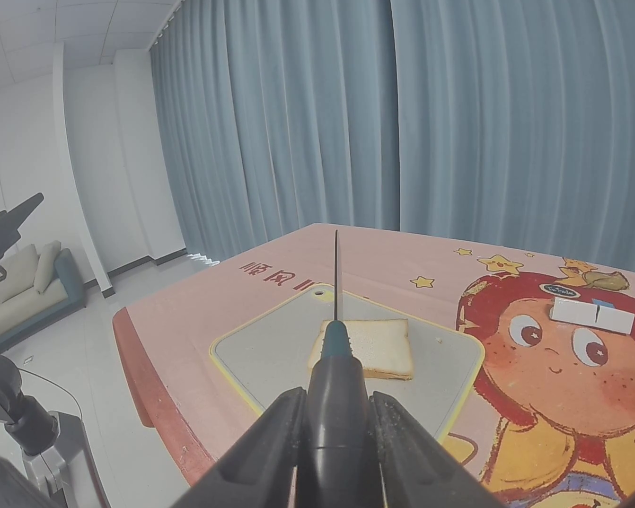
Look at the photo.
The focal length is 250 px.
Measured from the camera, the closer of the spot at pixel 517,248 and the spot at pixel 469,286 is the spot at pixel 469,286.
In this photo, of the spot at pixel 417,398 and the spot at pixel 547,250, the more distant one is the spot at pixel 547,250.
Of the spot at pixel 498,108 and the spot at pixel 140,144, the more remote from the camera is the spot at pixel 140,144.
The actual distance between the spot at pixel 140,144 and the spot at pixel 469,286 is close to 143.5 in.
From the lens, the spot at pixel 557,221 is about 25.7 in away.
